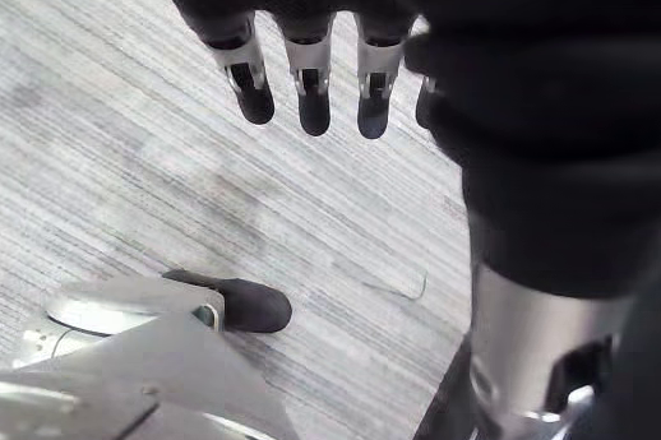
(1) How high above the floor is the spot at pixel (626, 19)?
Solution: 58.1 cm
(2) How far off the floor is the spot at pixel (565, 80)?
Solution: 57.4 cm
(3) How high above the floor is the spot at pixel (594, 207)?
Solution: 56.7 cm
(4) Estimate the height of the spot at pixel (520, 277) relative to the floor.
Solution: 54.9 cm
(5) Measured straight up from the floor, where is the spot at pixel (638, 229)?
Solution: 56.7 cm
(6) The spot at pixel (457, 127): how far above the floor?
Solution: 55.5 cm
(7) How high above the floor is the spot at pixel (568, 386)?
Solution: 53.9 cm
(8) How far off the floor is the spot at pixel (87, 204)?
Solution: 0.0 cm
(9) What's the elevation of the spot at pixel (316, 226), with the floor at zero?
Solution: 0.0 cm
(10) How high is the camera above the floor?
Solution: 61.8 cm
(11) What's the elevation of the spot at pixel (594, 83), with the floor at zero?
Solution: 57.6 cm
